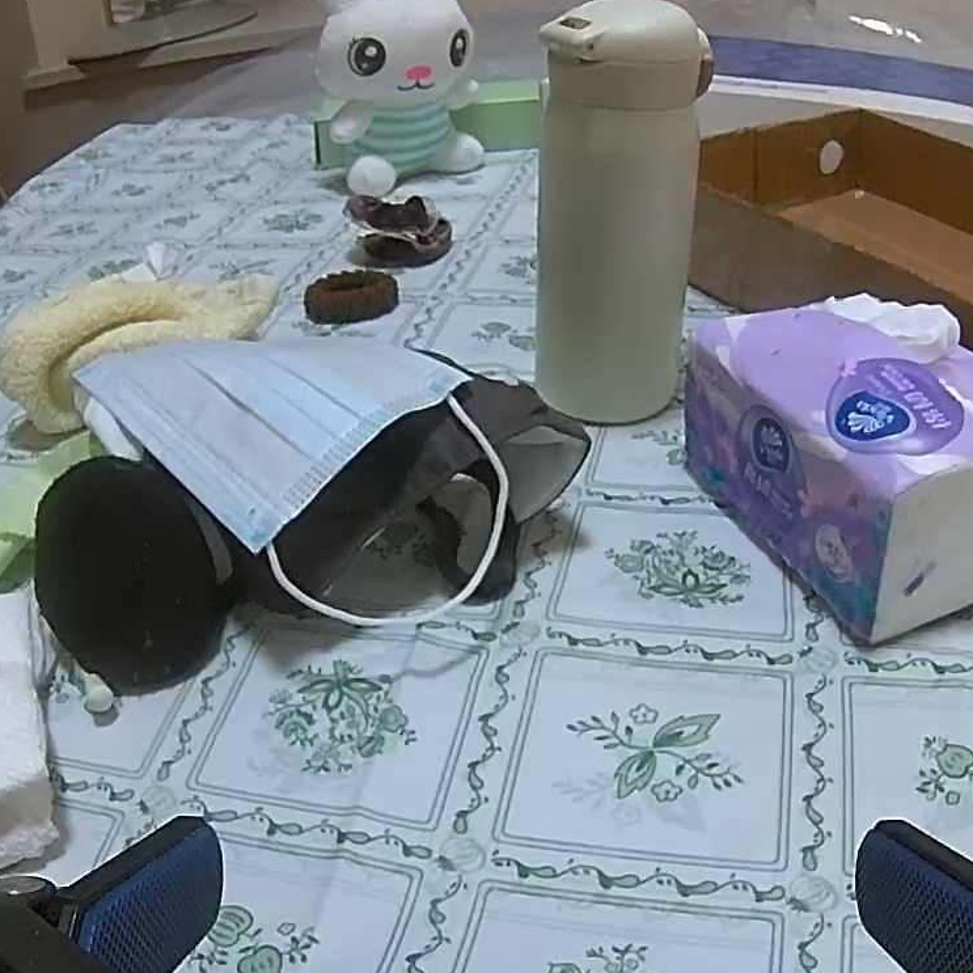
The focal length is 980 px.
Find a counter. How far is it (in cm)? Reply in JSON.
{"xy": [673, 736], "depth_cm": 29.3}
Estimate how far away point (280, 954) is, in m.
0.24
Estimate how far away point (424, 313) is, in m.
0.52
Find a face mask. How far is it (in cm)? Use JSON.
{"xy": [267, 422], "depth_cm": 32.2}
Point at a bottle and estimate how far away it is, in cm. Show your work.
Location: (614, 212)
Opposite edges: (537, 210), (695, 212)
Span in the image = √((695 - 537)² + (212 - 210)²) = 158 px
Physical span ≈ 6.4 cm
Distance = focal length × physical span / span in the image = 980 × 6.4 / 158 = 39.7 cm
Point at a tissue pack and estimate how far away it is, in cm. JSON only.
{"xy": [883, 461], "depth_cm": 28.2}
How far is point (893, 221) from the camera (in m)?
0.59
